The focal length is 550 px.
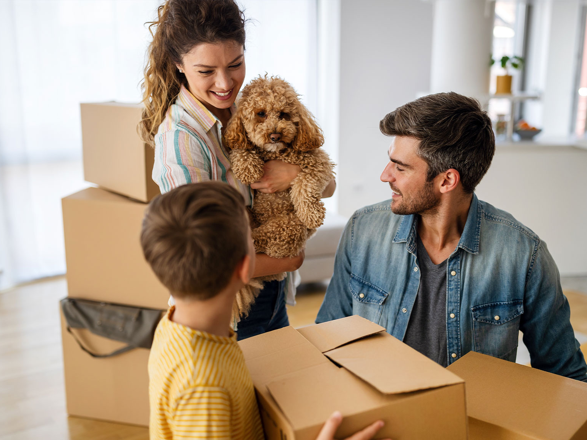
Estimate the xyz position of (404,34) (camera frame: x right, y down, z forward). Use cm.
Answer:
(102, -171, 501)

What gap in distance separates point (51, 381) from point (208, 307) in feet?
6.99

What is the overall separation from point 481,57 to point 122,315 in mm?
3067

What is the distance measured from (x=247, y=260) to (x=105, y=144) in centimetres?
140

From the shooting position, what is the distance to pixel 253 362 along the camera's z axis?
3.17 feet

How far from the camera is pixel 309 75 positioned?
480 centimetres

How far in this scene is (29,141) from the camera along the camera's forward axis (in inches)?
154

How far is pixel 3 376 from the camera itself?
2717 millimetres

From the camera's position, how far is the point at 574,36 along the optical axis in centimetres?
545

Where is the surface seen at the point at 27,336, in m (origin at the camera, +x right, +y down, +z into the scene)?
(-1.50, 0.66, 3.15)

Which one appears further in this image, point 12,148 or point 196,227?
point 12,148

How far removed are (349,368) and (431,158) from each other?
0.73 meters

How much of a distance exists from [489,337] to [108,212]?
4.69 ft

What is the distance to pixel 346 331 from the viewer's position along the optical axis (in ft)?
3.41

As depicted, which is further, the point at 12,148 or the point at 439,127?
the point at 12,148

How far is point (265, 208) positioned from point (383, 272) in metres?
0.38

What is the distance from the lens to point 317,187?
146 cm

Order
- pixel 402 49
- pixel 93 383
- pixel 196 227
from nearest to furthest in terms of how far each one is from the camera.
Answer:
pixel 196 227 → pixel 93 383 → pixel 402 49

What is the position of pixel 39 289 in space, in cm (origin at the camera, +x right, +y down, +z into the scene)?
(-178, 49, 389)

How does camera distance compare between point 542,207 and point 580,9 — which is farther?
point 580,9

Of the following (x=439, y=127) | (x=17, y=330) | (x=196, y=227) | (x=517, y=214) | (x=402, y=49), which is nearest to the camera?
(x=196, y=227)

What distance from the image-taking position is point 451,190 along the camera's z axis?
4.77 feet

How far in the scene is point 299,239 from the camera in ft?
4.89
